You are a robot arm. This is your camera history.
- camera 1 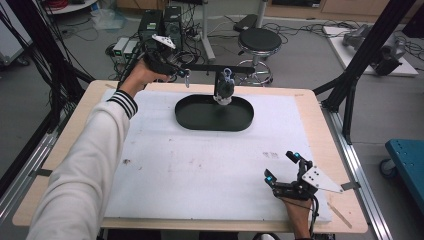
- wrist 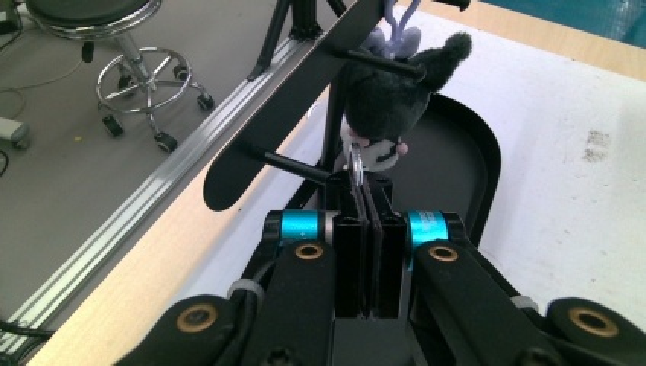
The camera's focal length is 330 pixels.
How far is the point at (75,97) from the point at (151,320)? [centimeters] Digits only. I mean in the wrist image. 133.0
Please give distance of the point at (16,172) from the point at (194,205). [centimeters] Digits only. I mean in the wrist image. 114.3
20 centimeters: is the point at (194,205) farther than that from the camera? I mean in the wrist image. yep
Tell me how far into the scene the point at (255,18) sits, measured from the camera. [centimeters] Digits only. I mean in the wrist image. 150.8
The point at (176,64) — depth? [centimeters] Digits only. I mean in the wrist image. 128.0
